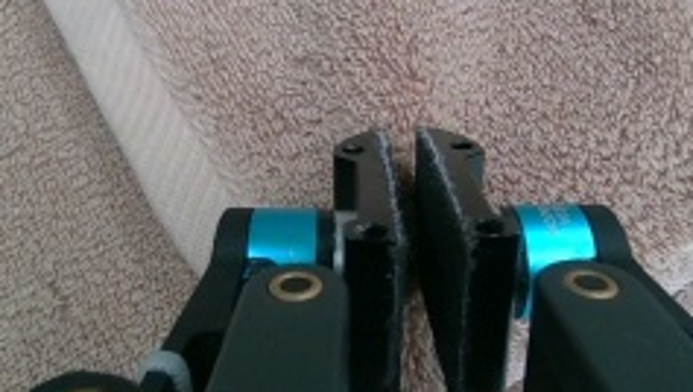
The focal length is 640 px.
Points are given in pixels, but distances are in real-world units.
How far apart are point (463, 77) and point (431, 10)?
0.022 metres

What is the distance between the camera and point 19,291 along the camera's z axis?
13.1 centimetres

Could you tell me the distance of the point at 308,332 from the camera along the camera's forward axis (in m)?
0.065

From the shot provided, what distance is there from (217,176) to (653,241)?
80 millimetres

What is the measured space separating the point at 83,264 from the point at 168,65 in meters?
0.046

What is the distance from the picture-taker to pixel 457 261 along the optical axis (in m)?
0.084

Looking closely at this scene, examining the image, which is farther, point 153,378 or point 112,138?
point 112,138

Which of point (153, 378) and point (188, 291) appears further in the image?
point (188, 291)

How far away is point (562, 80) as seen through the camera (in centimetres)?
13.9

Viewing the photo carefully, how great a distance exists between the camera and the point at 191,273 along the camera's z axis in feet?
0.377

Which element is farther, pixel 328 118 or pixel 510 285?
pixel 328 118

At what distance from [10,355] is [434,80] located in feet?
0.340

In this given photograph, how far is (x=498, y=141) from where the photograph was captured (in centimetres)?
12.9

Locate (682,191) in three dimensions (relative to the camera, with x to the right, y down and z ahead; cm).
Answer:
(6.3, -0.1, 12.0)

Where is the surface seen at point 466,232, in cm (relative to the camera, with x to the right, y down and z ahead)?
(1.5, 0.5, 8.2)

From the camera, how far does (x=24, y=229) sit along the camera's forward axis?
0.136 metres

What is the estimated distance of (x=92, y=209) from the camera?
0.125 m

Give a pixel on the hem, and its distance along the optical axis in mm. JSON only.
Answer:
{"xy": [97, 30], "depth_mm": 146}
